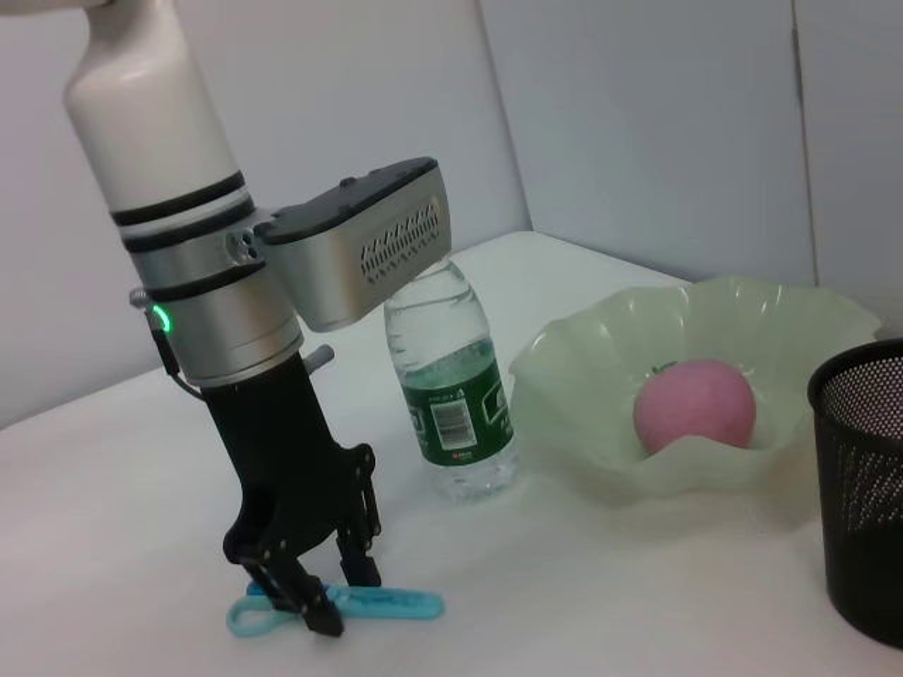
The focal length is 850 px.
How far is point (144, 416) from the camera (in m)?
0.76
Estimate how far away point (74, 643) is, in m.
0.49
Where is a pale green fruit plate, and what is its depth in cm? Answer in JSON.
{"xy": [586, 388], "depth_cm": 57.0}
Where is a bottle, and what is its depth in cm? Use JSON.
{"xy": [455, 384], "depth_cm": 48.6}
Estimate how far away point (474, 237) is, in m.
0.98
